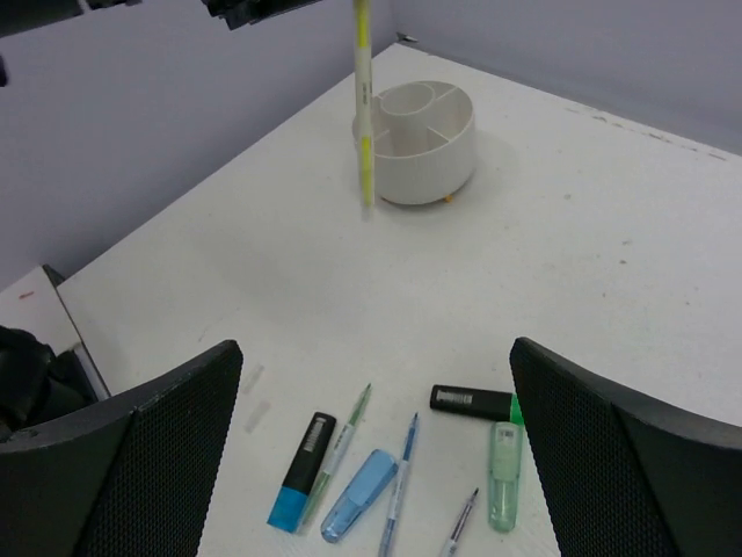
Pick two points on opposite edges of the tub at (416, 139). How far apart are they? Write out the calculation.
Real size ≈ 14.2 cm
Edge pixels: (422, 81), (427, 203)
Size in pixels = √((427 - 422)² + (203 - 81)²) = 122 px
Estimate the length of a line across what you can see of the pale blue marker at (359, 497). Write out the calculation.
Real size ≈ 2.5 cm
Edge pixels: (346, 488), (370, 506)
Size in pixels = √((370 - 346)² + (506 - 488)²) = 30 px
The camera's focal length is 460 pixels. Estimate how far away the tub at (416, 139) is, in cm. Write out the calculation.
Depth = focal length × real size / size in pixels = 460 × 14.2 / 122 = 53.5 cm
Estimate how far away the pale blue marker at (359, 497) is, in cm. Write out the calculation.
Depth = focal length × real size / size in pixels = 460 × 2.5 / 30 = 38.3 cm
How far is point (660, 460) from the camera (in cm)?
7.2
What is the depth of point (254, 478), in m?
0.427
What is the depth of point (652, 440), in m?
0.076
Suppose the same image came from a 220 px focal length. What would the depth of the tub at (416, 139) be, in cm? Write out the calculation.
Depth = focal length × real size / size in pixels = 220 × 14.2 / 122 = 25.6 cm
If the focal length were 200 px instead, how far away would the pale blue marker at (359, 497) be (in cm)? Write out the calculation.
Depth = focal length × real size / size in pixels = 200 × 2.5 / 30 = 16.7 cm
